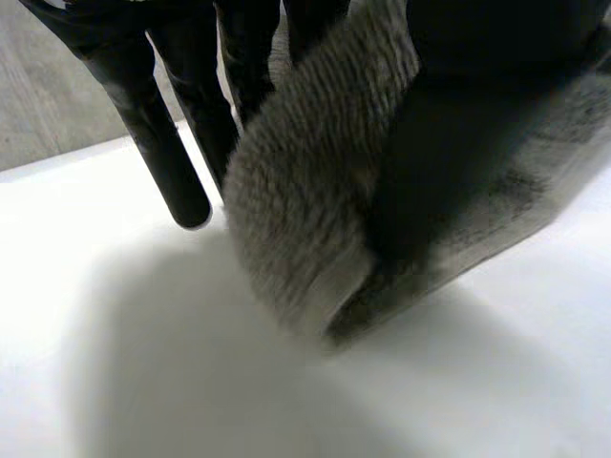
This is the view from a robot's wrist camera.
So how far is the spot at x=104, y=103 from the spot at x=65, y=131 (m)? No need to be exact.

approx 0.07 meters

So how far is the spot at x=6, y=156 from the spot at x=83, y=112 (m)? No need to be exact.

approx 0.12 meters

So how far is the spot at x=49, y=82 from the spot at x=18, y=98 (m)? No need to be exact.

approx 0.05 meters

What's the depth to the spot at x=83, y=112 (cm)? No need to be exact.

57 centimeters or so.

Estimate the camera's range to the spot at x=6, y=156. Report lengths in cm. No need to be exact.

I'd estimate 52 centimeters.

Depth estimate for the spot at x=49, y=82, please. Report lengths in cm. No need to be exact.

The spot at x=49, y=82 sits about 53 centimeters away.

